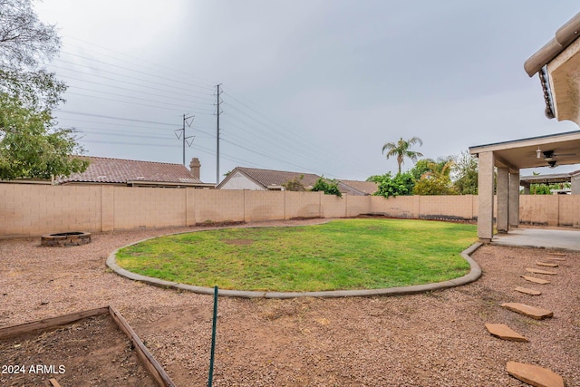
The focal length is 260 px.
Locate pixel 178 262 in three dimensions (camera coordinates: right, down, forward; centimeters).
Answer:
(-236, 145, 543)

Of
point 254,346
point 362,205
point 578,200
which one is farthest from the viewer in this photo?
point 362,205

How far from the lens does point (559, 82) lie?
301 centimetres

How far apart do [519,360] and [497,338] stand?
370mm

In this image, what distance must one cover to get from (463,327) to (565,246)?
717 cm

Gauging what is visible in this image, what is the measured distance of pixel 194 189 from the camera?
1199 cm

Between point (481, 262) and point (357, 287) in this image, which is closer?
point (357, 287)

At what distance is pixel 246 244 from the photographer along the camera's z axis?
7.69m

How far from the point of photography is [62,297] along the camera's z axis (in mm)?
3561

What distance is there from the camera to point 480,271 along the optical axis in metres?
4.77

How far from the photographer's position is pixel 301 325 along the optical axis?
9.05 feet

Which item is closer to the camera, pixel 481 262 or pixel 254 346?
pixel 254 346

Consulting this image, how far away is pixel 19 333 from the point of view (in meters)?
2.48

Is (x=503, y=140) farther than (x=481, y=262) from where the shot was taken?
Yes

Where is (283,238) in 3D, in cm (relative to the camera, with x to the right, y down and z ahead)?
(-23, 154, 877)

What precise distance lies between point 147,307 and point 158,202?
8703mm

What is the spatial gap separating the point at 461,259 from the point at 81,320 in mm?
6681

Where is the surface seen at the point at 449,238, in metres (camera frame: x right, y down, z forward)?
(5.48, 1.56, 8.89)

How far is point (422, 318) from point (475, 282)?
82.6 inches

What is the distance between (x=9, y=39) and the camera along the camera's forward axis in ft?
25.3

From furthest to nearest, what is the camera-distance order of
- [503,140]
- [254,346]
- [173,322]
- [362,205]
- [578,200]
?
[362,205] > [578,200] > [503,140] > [173,322] > [254,346]

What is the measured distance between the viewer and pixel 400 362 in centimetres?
213

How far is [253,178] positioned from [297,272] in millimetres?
20457
